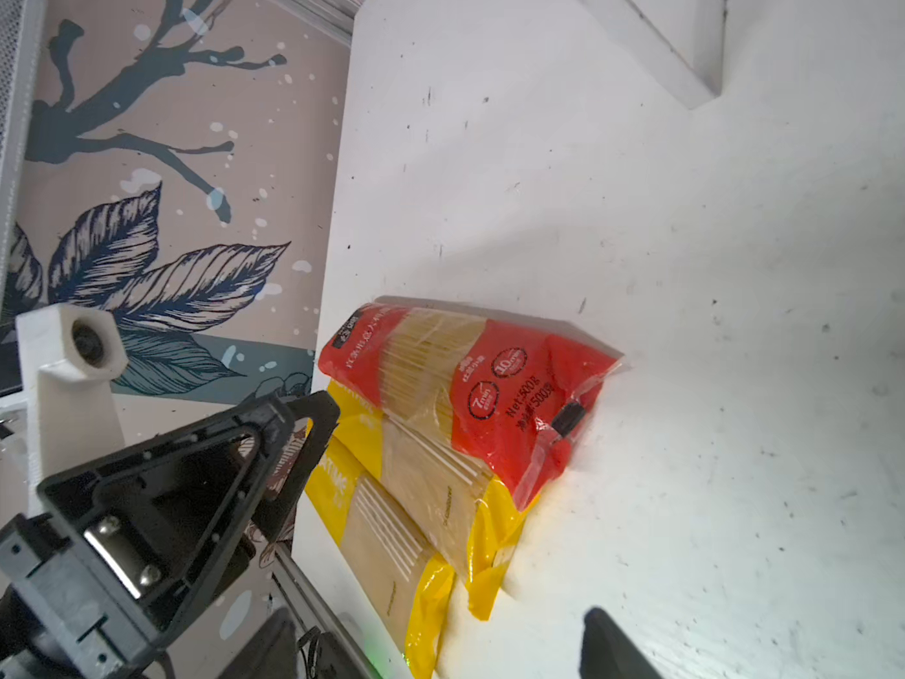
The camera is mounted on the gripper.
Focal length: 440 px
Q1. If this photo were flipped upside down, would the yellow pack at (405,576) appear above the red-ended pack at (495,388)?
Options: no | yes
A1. yes

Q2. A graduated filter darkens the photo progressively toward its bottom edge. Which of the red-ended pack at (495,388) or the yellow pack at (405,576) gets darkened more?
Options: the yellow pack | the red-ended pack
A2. the yellow pack

